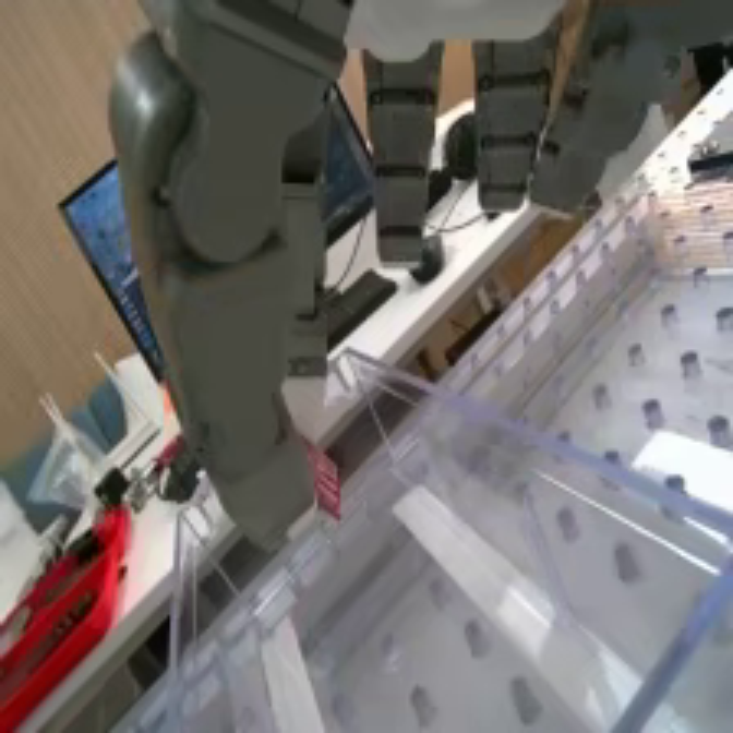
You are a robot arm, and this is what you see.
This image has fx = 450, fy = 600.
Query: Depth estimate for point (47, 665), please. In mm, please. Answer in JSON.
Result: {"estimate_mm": 478}
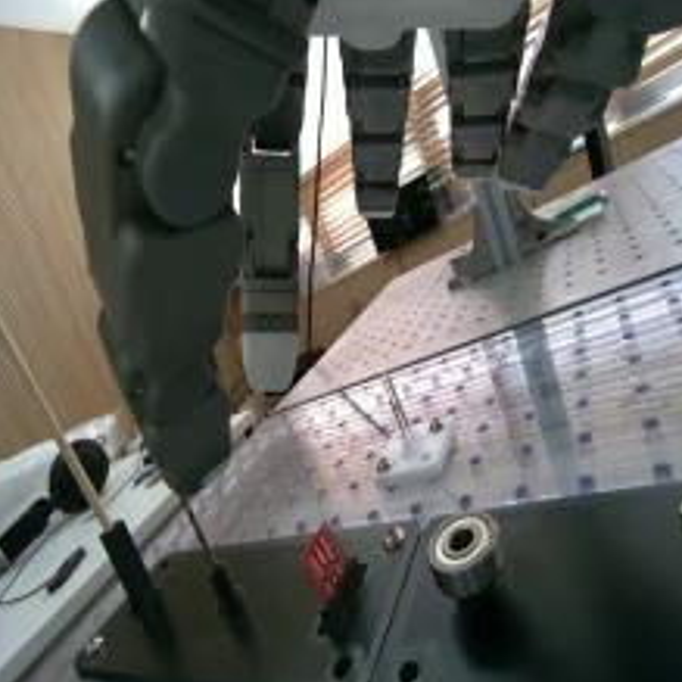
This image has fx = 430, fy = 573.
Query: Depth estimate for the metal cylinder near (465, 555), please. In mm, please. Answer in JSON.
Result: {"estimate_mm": 135}
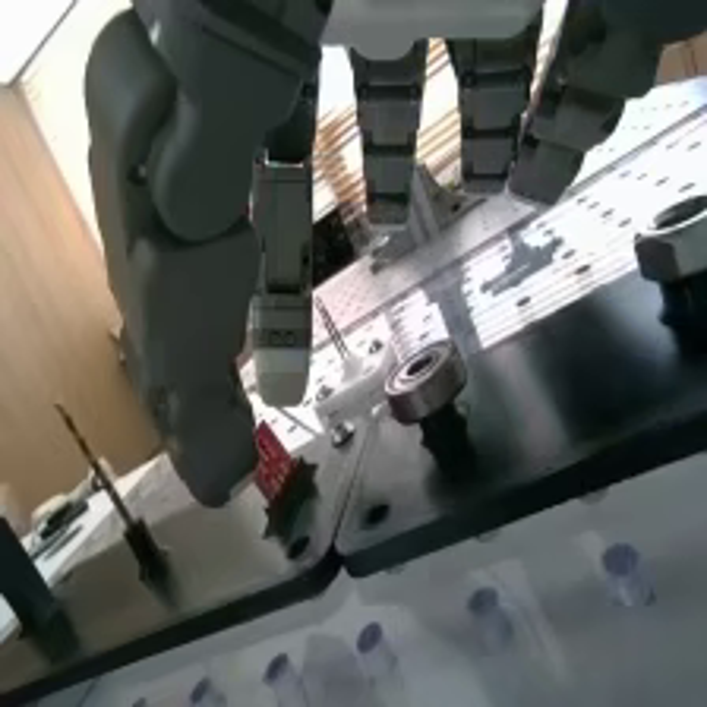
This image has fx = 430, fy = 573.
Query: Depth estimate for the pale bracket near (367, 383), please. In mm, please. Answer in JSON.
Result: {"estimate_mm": 211}
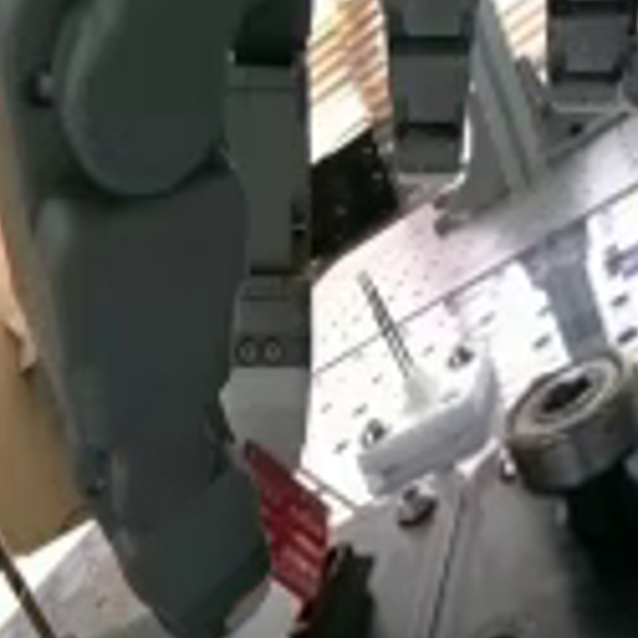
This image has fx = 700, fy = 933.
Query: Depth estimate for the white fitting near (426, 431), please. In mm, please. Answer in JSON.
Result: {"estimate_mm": 201}
